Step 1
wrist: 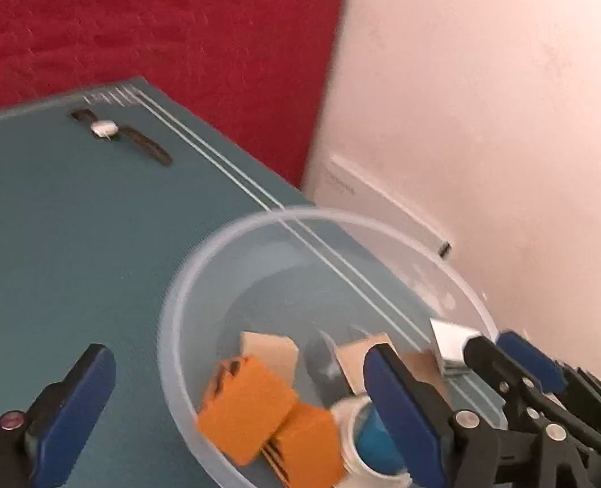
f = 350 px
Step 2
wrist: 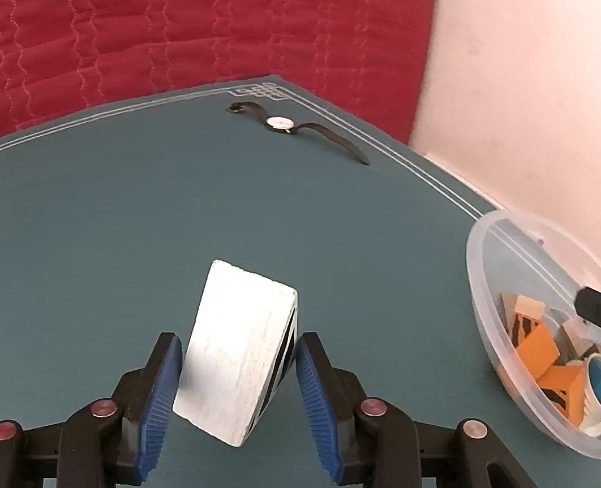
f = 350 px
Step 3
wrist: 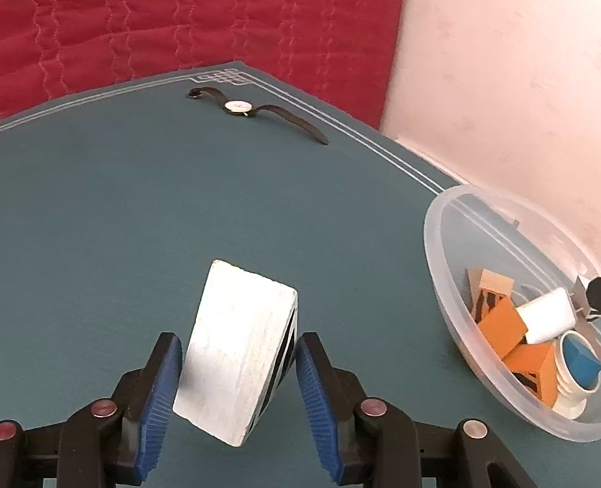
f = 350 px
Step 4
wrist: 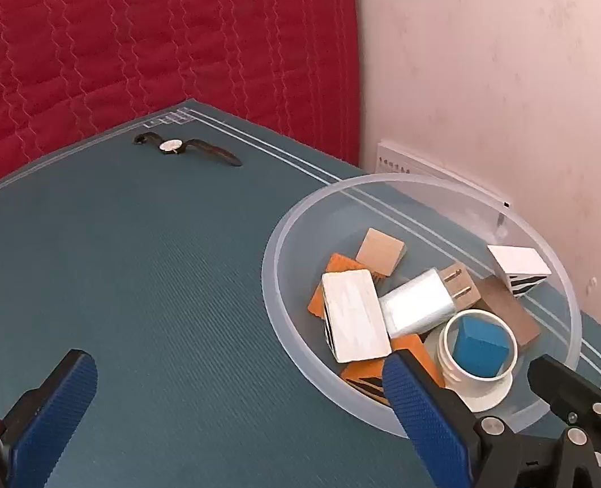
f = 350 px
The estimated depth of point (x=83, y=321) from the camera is 20.7 centimeters.
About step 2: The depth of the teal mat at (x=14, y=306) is 15.8 centimeters.
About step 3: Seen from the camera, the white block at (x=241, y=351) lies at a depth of 10.2 centimeters.
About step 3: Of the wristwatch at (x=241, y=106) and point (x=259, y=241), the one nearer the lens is point (x=259, y=241).
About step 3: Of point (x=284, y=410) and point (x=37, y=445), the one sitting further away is point (x=284, y=410).
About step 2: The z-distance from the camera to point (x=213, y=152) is 31.9 centimeters.
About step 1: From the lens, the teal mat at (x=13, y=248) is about 19.1 centimeters away.
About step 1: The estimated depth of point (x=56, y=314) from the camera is 17.0 centimeters.
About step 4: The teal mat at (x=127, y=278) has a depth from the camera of 24.1 centimeters.
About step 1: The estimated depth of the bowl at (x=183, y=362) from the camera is 14.8 centimeters.
